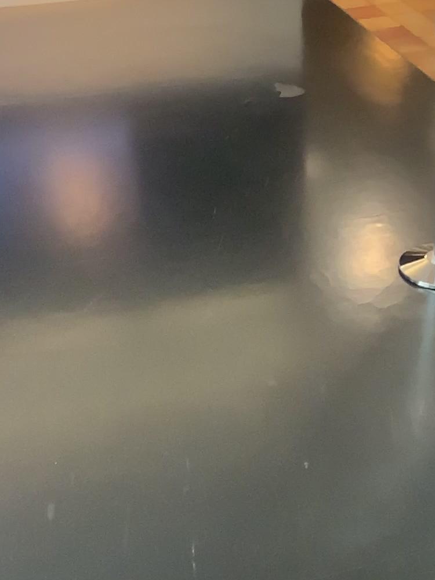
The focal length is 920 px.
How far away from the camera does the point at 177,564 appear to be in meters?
2.63

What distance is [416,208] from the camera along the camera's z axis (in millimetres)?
4371

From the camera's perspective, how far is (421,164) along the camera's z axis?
4.78 m

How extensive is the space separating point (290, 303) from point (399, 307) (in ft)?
1.43

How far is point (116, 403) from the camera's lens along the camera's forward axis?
3.23 meters

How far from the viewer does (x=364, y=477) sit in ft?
9.50

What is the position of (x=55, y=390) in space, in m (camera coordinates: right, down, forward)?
(-0.57, 0.36, 3.30)

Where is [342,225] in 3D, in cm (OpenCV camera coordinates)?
(58, -30, 425)

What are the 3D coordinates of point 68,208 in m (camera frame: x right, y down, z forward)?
(-0.71, -0.39, 4.50)

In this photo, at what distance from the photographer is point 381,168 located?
4.74m

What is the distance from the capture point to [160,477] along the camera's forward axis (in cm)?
293

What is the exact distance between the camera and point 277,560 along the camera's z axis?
2627 mm

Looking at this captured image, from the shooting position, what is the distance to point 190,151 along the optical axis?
16.5 ft

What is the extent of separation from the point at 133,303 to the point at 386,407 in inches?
45.3
